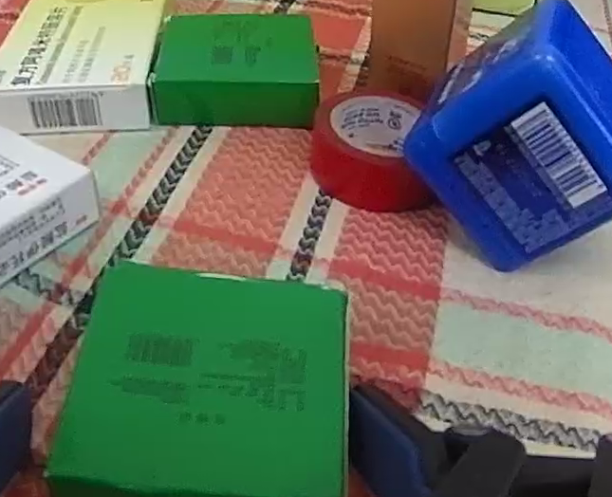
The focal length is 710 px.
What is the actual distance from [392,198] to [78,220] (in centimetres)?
9.7

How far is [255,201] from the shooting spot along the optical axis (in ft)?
0.735

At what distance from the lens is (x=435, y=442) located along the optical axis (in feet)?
0.350

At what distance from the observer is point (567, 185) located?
0.182 meters

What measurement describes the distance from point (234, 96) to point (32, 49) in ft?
0.286

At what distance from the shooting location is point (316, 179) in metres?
0.234

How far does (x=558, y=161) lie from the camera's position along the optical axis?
0.586ft

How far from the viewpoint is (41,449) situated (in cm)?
14.3

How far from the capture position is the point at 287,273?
7.94 inches

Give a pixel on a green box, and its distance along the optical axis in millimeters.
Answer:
(212,396), 130 millimeters

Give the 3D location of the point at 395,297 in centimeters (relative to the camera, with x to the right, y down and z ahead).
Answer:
(2.5, 1.4, 19.8)

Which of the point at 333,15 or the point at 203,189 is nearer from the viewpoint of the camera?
the point at 203,189

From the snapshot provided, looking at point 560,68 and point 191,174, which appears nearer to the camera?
point 560,68

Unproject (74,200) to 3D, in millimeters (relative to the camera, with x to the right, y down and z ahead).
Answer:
(-67, -14, 199)

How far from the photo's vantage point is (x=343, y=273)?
8.01 inches

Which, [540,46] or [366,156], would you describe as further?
[366,156]

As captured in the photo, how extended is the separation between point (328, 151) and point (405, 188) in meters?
0.027

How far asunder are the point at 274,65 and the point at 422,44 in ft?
0.178
